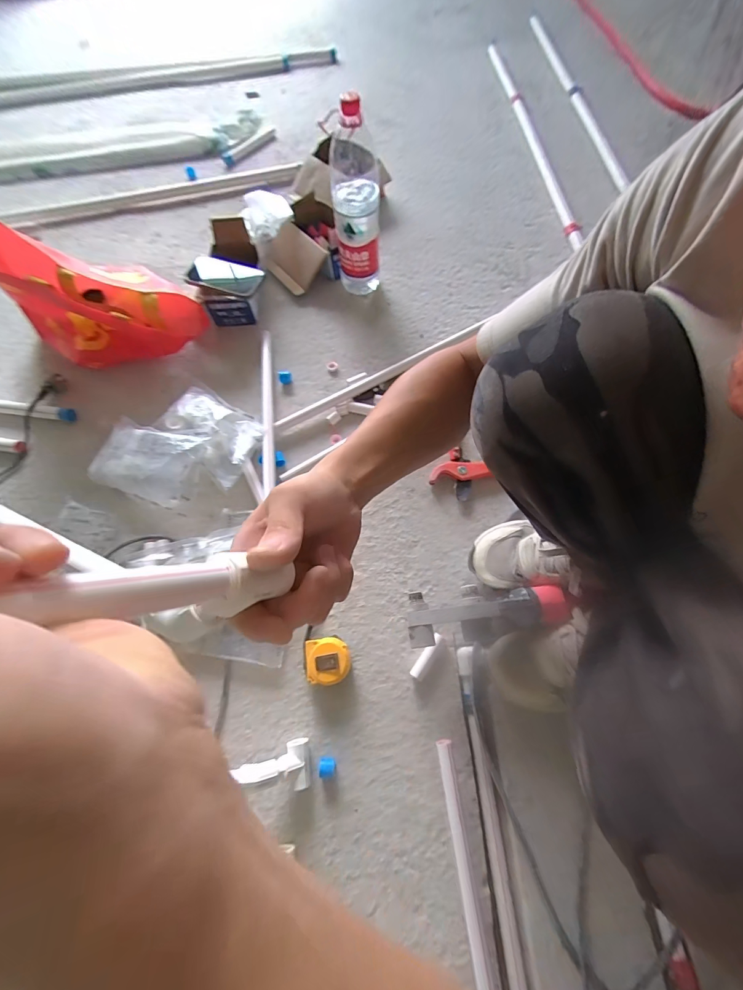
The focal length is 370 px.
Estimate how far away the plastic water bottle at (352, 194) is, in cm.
72.7
